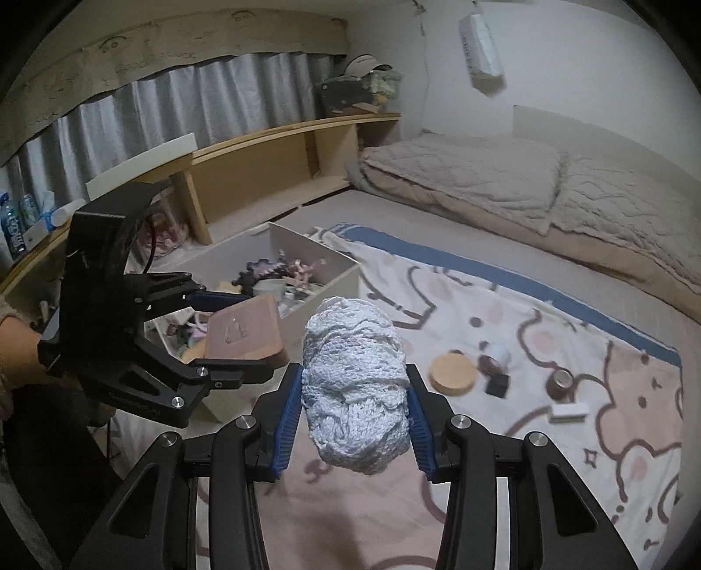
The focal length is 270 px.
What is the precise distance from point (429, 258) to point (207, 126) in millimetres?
955

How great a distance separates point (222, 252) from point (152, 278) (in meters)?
0.325

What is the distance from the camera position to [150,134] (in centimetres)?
61.2

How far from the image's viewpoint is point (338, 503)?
0.231 metres

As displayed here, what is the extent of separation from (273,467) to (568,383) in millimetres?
395

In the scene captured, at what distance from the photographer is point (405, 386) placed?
0.097 metres

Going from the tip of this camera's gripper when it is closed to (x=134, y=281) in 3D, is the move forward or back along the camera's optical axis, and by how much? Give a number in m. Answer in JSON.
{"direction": "forward", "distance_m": 0.036}

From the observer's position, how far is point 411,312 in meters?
0.471

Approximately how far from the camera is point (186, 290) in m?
0.195

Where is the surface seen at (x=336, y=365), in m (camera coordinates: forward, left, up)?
(0.098, 0.006, -0.023)

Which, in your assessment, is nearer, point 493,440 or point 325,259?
point 493,440

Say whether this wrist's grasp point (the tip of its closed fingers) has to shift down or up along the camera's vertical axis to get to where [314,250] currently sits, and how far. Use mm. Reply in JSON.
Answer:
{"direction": "up", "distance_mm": 131}

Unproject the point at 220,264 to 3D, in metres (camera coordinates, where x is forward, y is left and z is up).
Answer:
(0.495, 0.269, 0.075)

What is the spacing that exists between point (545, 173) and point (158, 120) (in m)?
1.328

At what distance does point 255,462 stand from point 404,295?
46.4 centimetres

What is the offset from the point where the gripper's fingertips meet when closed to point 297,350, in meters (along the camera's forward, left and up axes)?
(0.255, 0.082, -0.035)

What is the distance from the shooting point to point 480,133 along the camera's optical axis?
0.897 meters

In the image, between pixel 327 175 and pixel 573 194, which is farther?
pixel 327 175

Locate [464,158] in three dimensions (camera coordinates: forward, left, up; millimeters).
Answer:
(775, -379, 491)

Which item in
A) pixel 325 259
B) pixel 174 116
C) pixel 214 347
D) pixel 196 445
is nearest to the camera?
pixel 196 445

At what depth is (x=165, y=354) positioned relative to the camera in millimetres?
129

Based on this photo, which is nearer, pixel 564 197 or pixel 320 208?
pixel 564 197

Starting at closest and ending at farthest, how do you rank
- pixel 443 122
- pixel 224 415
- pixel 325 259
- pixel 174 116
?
pixel 224 415 < pixel 325 259 < pixel 174 116 < pixel 443 122

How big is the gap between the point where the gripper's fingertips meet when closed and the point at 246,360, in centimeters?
7.3

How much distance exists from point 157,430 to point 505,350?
1.707ft

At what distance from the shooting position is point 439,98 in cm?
91.7

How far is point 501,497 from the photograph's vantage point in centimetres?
20.6
